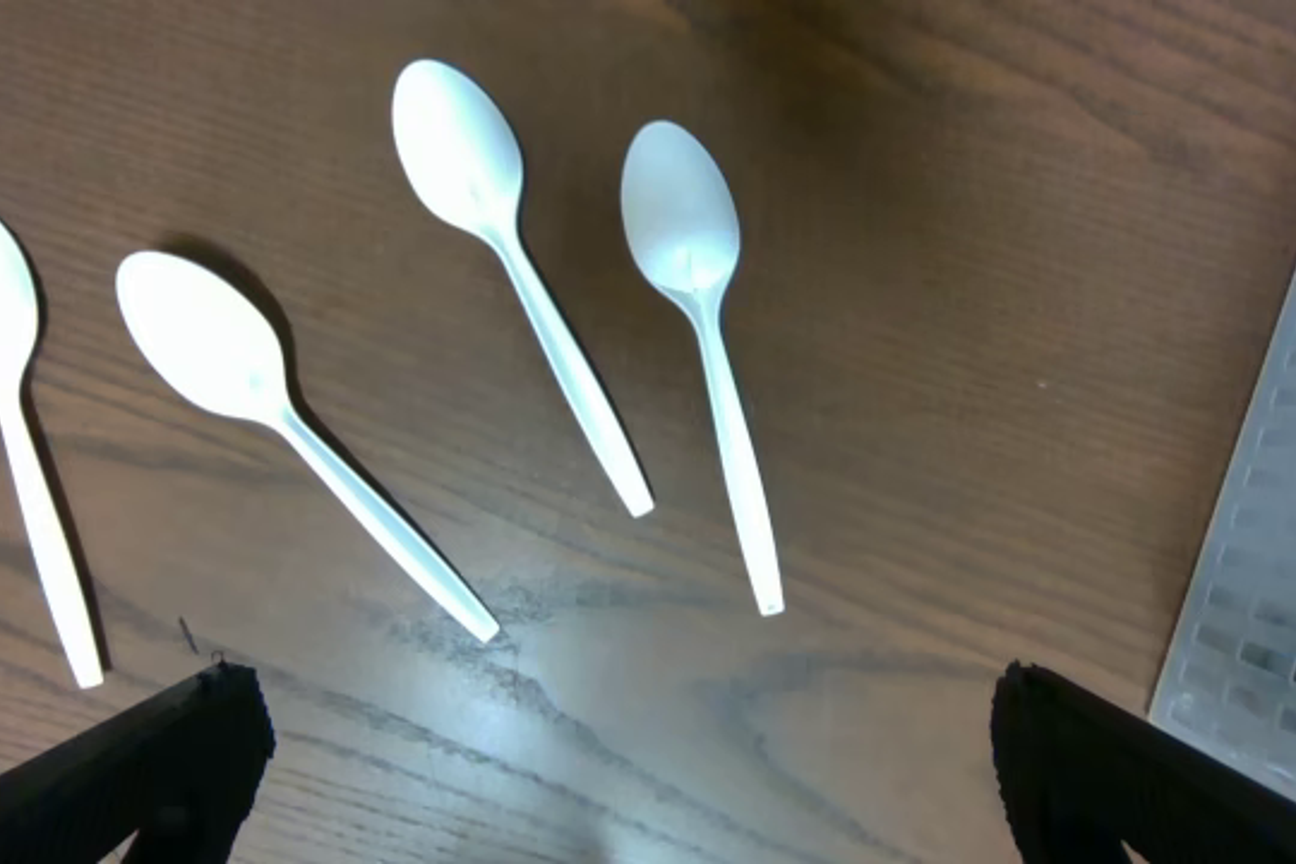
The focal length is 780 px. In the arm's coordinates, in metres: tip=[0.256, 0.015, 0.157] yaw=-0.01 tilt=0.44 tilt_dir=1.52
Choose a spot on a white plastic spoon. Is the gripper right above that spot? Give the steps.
White plastic spoon: at (200, 332)
Where the gripper would land: (606, 528)
Gap right in the image ≈ -0.134 m
Gap up in the image ≈ 0.065 m
Image right, in the arm's axes = (cos(yaw), sin(yaw)) = (cos(-0.01), sin(-0.01)) = (1.000, -0.010)
Image up, in the arm's axes = (-sin(yaw), cos(yaw)) = (0.010, 1.000)
Move = gap right · image right + gap up · image up = -0.134 · (1.000, -0.010) + 0.065 · (0.010, 1.000) = (-0.133, 0.066) m
Goal = tip + move = (0.256, 0.015) + (-0.133, 0.066) = (0.123, 0.081) m
Distance to move = √((-0.133)² + 0.066²) = 0.148 m
Lined up (within 0.02 m)? 0.148 ≥ 0.02, so no
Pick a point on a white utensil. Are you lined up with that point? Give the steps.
White utensil: at (462, 164)
Where the gripper would land: (606, 528)
Gap right in the image ≈ -0.048 m
Gap up in the image ≈ 0.121 m
Image right, in the arm's axes = (cos(yaw), sin(yaw)) = (cos(-0.01), sin(-0.01)) = (1.000, -0.010)
Image up, in the arm's axes = (-sin(yaw), cos(yaw)) = (0.010, 1.000)
Move = gap right · image right + gap up · image up = -0.048 · (1.000, -0.010) + 0.121 · (0.010, 1.000) = (-0.047, 0.121) m
Goal = tip + move = (0.256, 0.015) + (-0.047, 0.121) = (0.209, 0.136) m
Distance to move = √((-0.047)² + 0.121²) = 0.130 m
Lined up (within 0.02 m)? 0.130 ≥ 0.02, so no
